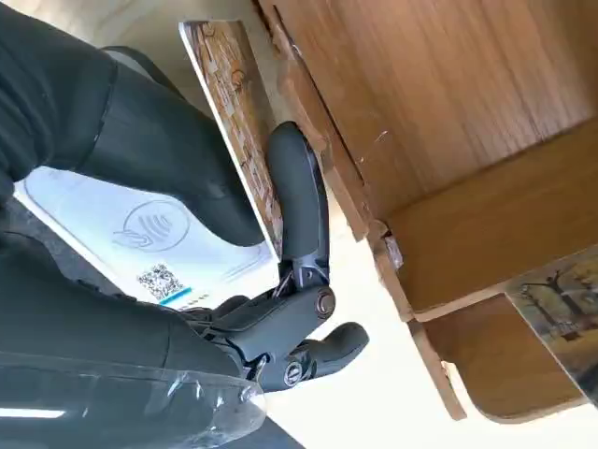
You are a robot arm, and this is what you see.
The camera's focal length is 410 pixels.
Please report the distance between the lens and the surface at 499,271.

The camera is 10.7 centimetres from the surface at 499,271.

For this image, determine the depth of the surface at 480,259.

The surface at 480,259 sits about 11.4 centimetres away.

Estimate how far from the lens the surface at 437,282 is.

It's roughly 11.5 centimetres from the lens.

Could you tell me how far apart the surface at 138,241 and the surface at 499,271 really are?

I get 16.6 centimetres.

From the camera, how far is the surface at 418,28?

Its depth is about 14.1 centimetres.

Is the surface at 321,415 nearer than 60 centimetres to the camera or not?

yes

